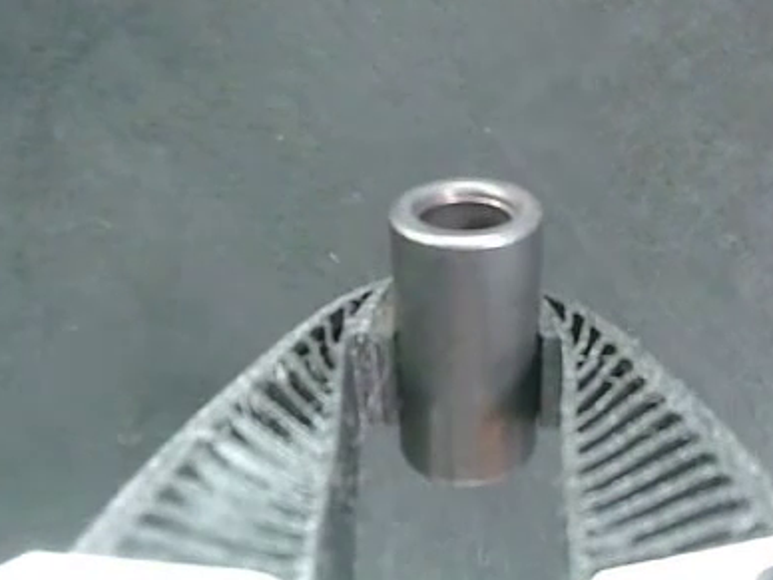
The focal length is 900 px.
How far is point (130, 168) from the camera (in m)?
0.22
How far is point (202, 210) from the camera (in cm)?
21.6
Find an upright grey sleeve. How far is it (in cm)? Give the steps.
Position in the image: (465, 293)
Endpoints: (397, 331), (538, 331)
Size in the image = 538 - 397 = 141 px
True size ≈ 1.9 cm
Distance = focal length · true size / size in the image = 900 · 1.9 / 141 = 12.1 cm
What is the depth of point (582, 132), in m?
0.23
